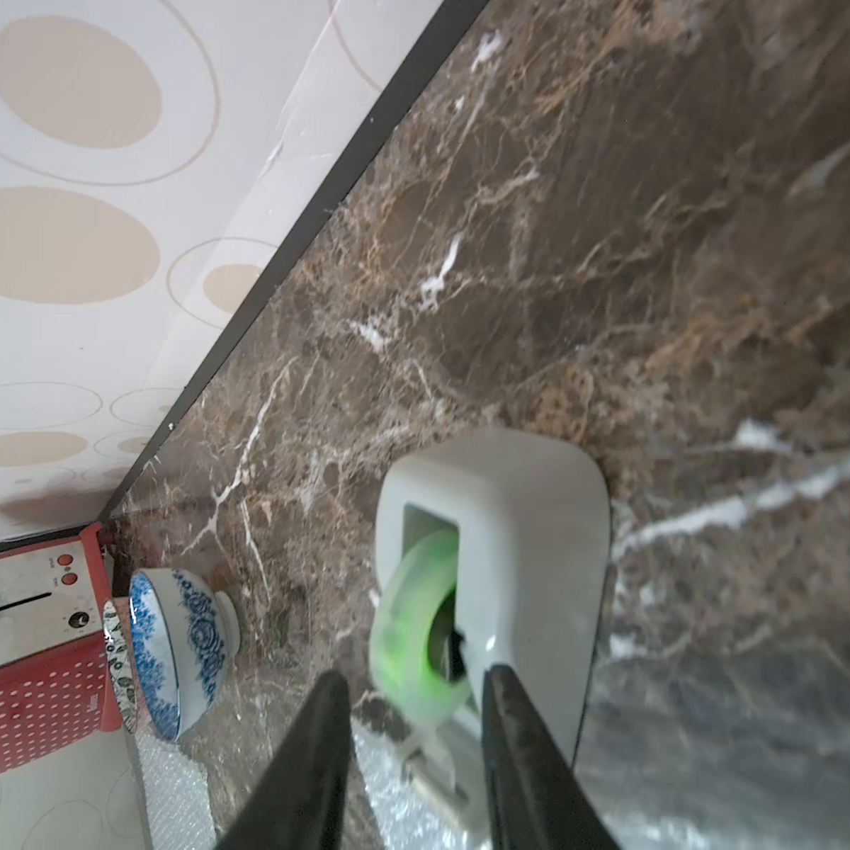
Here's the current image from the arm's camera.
(1) Can you tell me the distance from the gripper's fingers to the bowl at (188, 639)? No need to be exact. Tell me briefly.
Solution: Estimated at 285 millimeters.
